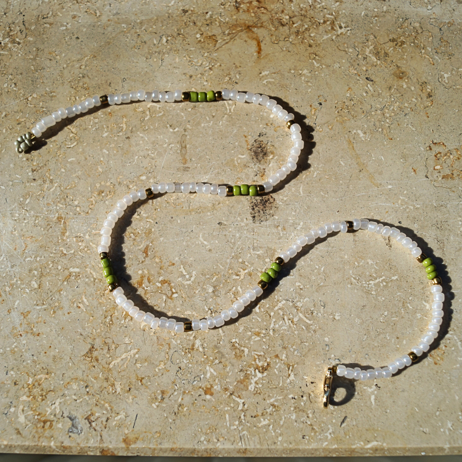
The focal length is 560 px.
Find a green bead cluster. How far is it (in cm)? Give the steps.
Location: (108, 270)
Edge pixels: (102, 254), (112, 283)
Size in the image = sqrt((112 - 102)**2 + (283 - 254)**2) = 31 px
Real size ~ 1.0 cm
Depth = focal length * real size / size in the image = 560 * 1.0 / 31 = 18.1 cm
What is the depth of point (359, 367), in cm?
18.4
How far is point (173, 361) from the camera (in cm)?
18.4
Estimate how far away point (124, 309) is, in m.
0.19
